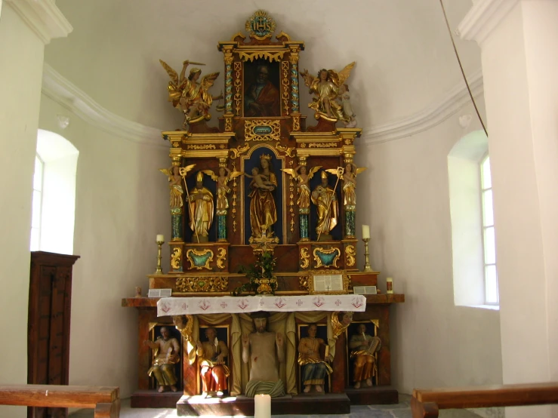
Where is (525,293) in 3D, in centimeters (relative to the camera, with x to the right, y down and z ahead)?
(189, 65, 430)

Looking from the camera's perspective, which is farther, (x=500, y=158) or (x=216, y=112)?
(x=216, y=112)

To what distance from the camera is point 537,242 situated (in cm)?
414

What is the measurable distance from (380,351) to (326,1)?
569 centimetres

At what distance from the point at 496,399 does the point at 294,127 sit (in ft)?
21.1

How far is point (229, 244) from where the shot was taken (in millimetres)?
8547

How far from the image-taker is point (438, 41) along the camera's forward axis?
8.01 meters

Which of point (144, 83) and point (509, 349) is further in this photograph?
point (144, 83)

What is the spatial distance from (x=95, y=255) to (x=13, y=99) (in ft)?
11.5

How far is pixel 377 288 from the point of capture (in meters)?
8.77

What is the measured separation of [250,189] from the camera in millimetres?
8914

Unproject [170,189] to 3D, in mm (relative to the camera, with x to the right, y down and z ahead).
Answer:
(-1672, -308, 8664)

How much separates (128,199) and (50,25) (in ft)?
12.6

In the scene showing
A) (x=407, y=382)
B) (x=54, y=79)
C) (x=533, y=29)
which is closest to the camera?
(x=533, y=29)

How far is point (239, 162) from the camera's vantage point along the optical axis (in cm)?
897

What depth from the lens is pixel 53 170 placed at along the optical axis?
761 cm

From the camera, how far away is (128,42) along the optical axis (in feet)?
29.0

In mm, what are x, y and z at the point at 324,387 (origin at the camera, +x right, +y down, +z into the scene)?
(584, 2302, 7262)

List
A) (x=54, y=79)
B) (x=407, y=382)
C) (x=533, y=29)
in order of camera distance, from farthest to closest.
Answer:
1. (x=407, y=382)
2. (x=54, y=79)
3. (x=533, y=29)

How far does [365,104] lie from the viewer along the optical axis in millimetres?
9375

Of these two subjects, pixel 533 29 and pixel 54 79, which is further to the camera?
pixel 54 79

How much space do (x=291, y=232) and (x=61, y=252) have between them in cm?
340

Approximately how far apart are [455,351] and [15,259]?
544cm
